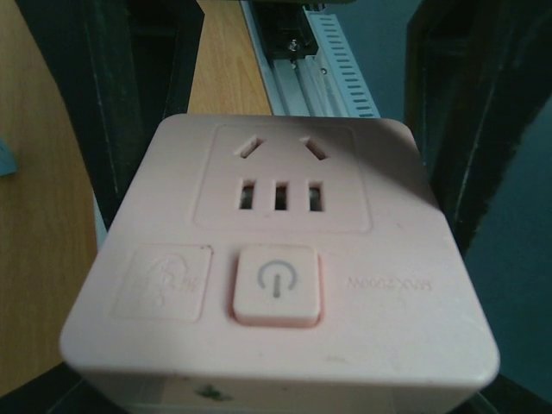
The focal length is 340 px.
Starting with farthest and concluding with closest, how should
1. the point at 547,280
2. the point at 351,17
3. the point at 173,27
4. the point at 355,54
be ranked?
the point at 351,17 > the point at 355,54 > the point at 547,280 > the point at 173,27

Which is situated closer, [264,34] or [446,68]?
[446,68]

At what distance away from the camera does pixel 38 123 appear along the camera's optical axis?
31.5 centimetres

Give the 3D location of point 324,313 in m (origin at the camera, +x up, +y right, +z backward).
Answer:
(-0.015, 0.007, -0.047)

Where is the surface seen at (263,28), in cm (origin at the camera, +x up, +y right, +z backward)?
(22.0, -1.2, -41.9)

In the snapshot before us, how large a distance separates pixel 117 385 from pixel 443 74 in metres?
0.095

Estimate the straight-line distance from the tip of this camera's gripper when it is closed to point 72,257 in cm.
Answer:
24.2

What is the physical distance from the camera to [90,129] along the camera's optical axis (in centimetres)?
6.5

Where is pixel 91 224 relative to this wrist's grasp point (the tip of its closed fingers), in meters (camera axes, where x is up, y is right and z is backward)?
(0.017, -0.155, -0.191)

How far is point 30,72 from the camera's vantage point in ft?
1.100

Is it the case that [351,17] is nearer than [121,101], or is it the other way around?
[121,101]

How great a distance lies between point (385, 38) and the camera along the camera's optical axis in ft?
1.553

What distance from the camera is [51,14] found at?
0.183ft

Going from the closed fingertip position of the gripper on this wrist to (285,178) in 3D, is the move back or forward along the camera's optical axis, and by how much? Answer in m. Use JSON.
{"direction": "back", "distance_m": 0.030}

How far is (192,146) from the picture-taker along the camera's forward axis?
7.3 cm

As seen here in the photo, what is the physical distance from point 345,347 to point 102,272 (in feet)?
0.123

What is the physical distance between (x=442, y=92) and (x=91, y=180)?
0.084 m

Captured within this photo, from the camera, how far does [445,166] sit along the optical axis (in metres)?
0.062

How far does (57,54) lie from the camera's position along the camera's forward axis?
6.1 centimetres

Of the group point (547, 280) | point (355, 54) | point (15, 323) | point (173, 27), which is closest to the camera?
point (173, 27)

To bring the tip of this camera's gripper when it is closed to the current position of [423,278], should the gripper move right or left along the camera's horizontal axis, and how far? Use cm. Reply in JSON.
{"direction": "right", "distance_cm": 2.2}

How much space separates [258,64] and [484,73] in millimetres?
388

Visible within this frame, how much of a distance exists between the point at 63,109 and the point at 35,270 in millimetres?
159

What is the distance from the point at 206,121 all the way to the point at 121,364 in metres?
0.054

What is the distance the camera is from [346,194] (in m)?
0.062

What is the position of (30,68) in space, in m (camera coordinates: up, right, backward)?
(0.137, -0.245, -0.337)

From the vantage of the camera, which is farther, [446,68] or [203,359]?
[446,68]
